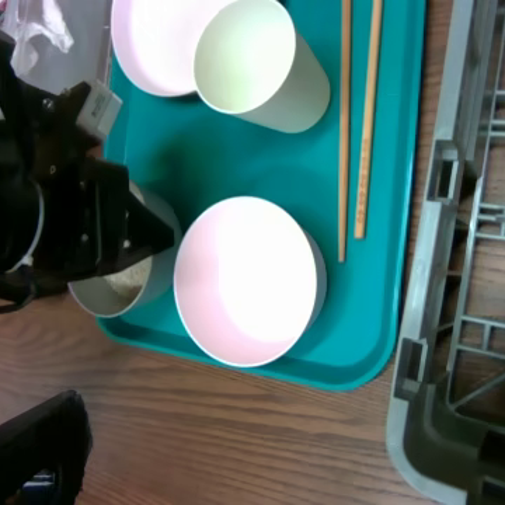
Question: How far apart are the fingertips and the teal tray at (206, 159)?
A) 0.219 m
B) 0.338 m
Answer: B

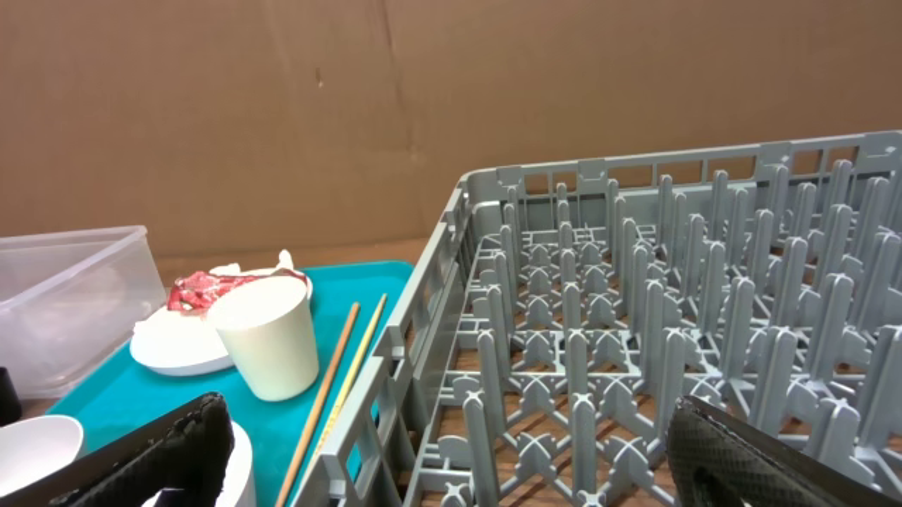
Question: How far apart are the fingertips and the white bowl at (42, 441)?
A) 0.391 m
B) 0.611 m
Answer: A

